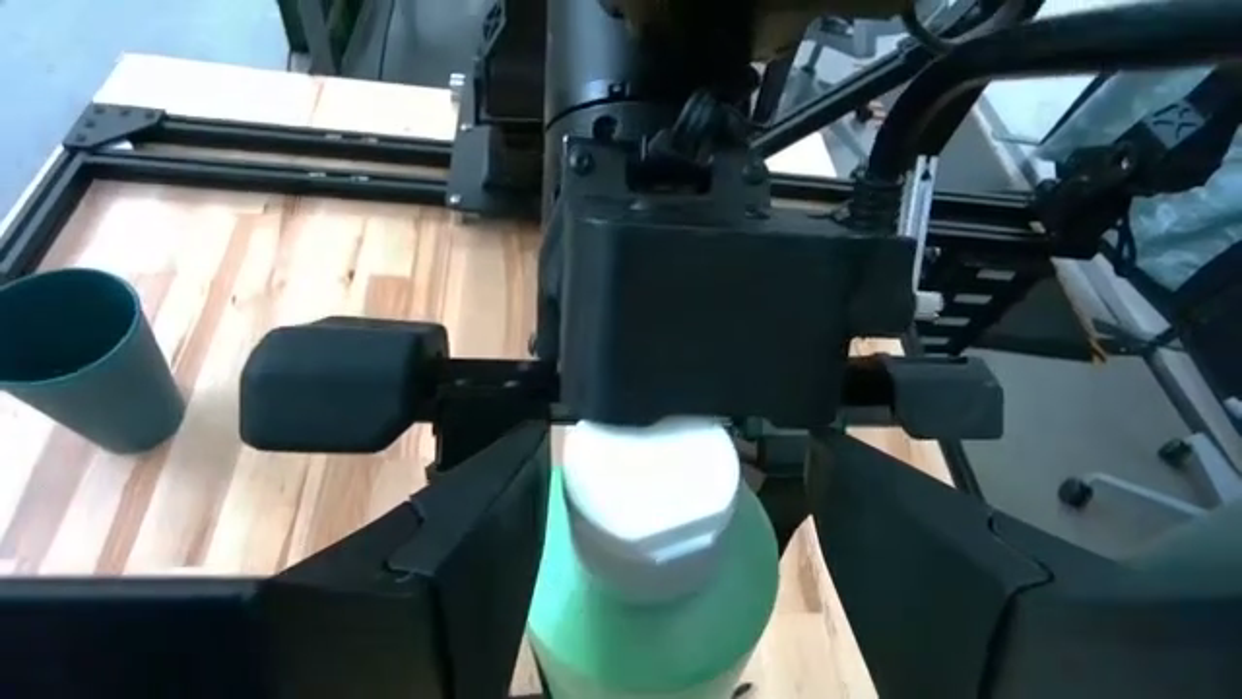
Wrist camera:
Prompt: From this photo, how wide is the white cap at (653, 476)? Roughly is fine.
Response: 1 inch

